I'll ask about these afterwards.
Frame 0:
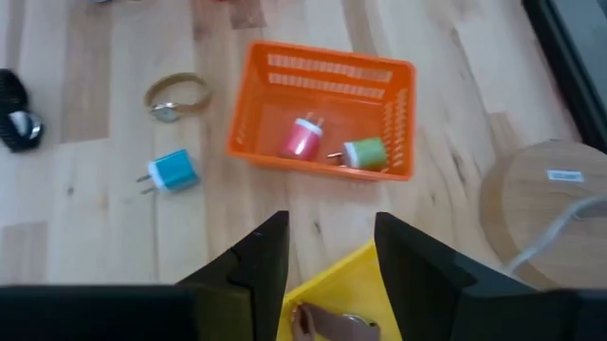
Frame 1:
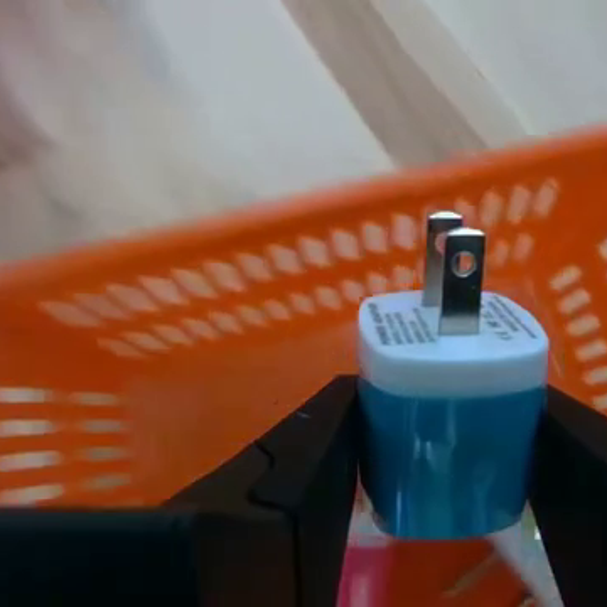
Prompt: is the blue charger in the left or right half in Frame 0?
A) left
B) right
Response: A

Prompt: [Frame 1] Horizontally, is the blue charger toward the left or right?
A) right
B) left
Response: A

